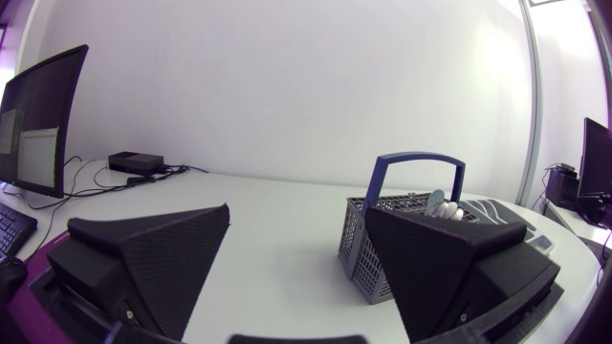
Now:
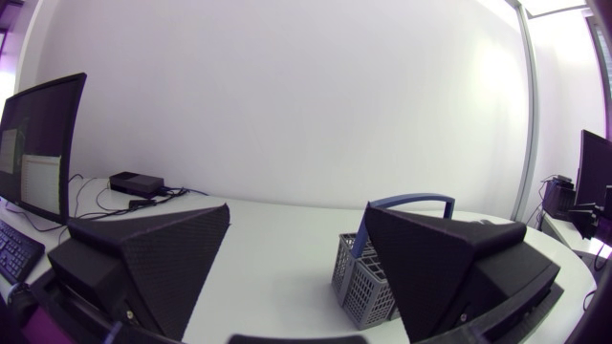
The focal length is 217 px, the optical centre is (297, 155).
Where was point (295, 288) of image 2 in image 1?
[300, 260]
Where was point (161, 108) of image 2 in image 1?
[161, 86]
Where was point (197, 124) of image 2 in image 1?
[198, 100]
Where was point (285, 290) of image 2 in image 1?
[289, 261]
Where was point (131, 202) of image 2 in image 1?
[129, 179]
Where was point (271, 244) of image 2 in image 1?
[273, 217]
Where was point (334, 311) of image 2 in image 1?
[342, 284]
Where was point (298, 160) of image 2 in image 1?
[301, 135]
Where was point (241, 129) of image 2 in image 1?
[243, 104]
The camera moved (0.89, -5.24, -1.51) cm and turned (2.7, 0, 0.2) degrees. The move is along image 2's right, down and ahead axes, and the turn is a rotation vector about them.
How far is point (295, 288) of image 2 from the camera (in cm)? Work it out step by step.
Match in image 1: (300, 260)
Lens distortion: too large to triangulate
Depth ≈ 36.9 cm
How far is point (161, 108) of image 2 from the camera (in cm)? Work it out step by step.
Match in image 1: (161, 86)
Lens distortion: too large to triangulate
Depth ≈ 76.7 cm
